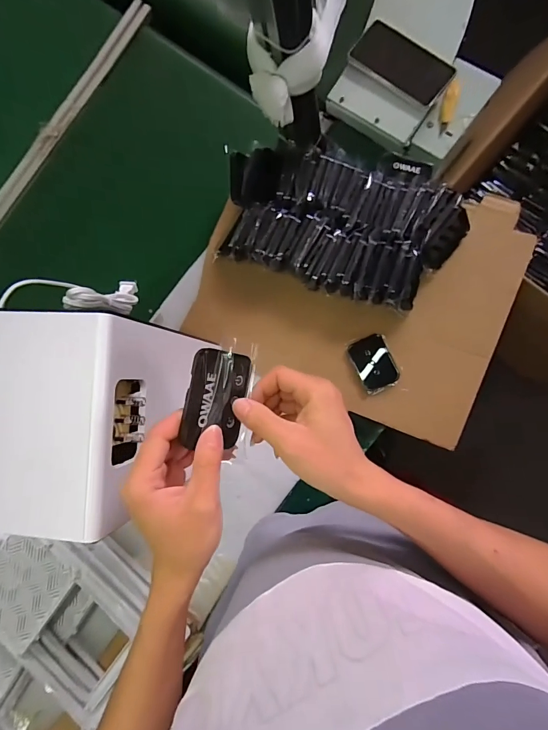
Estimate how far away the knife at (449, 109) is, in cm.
61.3
